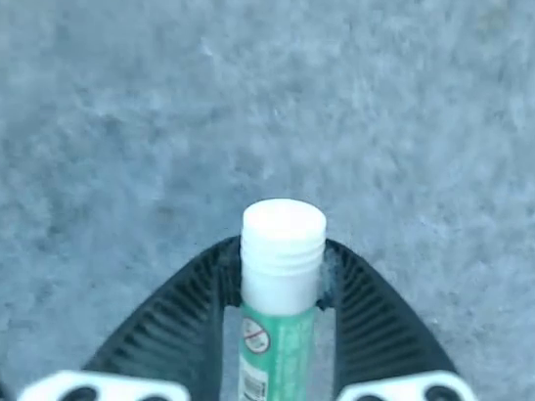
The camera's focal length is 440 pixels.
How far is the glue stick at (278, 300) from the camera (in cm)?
11.5
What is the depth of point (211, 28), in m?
0.157
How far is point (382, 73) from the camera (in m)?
0.148
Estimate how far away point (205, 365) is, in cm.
8.3
